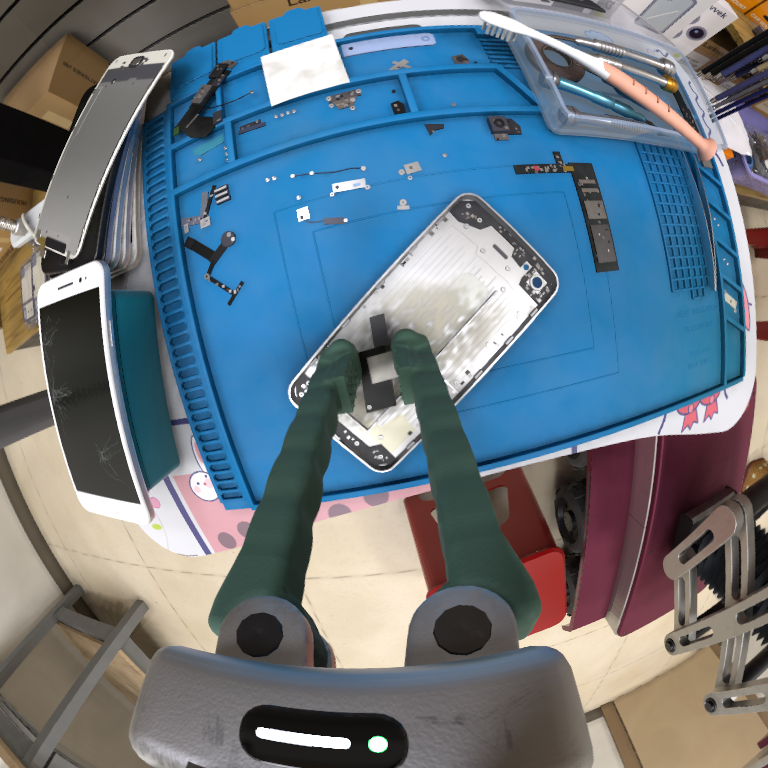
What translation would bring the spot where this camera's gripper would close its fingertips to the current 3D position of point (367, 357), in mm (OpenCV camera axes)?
(-5, -1, 3)

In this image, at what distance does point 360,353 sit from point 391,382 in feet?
0.074

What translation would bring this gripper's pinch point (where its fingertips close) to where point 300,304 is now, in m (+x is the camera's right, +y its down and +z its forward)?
(-0.043, -0.031, 0.007)

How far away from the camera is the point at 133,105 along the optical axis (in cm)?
11.7

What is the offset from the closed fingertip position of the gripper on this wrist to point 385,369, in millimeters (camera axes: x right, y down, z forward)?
(5, 6, 3)

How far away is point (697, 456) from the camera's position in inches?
15.39

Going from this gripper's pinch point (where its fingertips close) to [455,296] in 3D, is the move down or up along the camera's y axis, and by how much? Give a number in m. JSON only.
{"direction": "up", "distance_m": 0.035}

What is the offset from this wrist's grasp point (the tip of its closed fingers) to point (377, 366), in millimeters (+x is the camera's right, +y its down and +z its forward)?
(1, 4, 3)

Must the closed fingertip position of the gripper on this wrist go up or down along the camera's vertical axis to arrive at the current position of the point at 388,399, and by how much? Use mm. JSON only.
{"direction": "down", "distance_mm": 22}

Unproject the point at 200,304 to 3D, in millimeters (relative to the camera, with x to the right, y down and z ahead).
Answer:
(-113, -49, 181)

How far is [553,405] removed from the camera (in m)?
0.189

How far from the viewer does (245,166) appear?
0.162 metres

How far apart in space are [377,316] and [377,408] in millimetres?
49

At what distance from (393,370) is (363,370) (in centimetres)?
1.6

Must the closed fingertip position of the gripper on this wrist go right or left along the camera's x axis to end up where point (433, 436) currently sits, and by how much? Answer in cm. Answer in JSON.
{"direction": "right", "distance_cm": 1.8}

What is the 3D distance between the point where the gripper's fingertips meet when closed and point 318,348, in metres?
0.036

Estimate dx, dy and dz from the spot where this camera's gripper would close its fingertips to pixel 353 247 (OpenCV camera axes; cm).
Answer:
(-1.3, -6.2, 0.0)

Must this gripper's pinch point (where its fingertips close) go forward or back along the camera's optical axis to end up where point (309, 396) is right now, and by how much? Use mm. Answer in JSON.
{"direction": "back", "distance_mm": 44}

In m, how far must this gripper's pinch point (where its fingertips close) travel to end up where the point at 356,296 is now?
0.037

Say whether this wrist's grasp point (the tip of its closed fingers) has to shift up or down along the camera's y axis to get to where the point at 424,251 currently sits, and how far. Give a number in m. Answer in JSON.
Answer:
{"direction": "up", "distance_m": 0.059}
